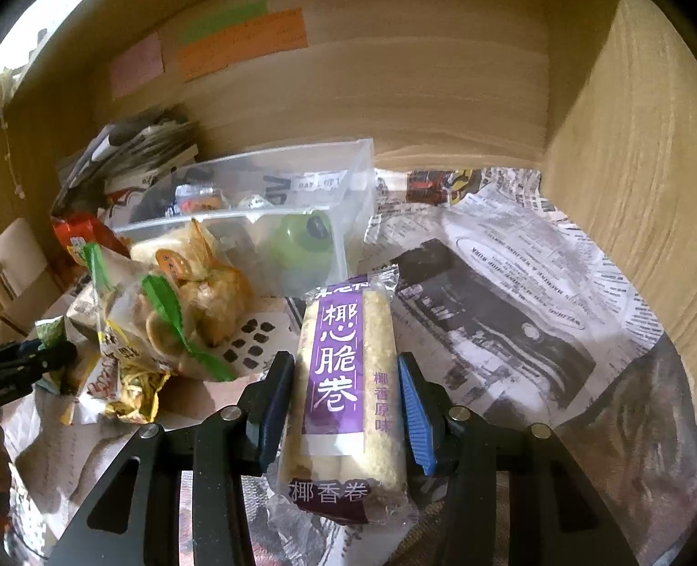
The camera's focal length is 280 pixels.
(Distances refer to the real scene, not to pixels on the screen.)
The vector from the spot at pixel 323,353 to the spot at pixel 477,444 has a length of 0.069 metres.
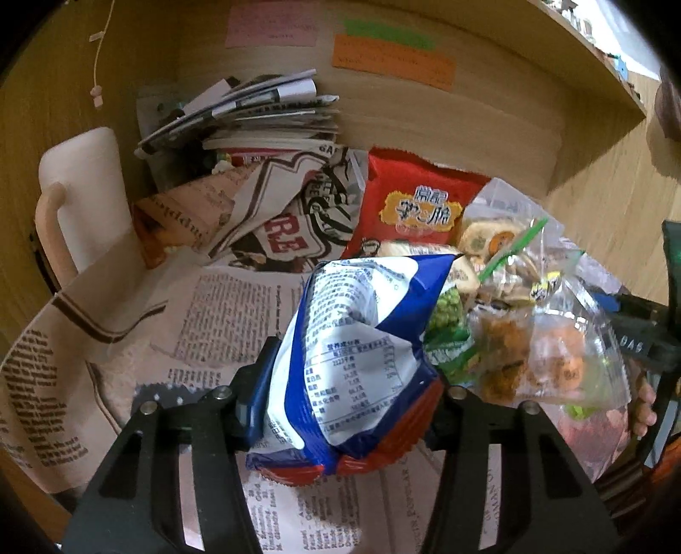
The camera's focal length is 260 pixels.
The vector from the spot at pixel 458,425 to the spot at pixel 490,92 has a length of 0.522 metres.
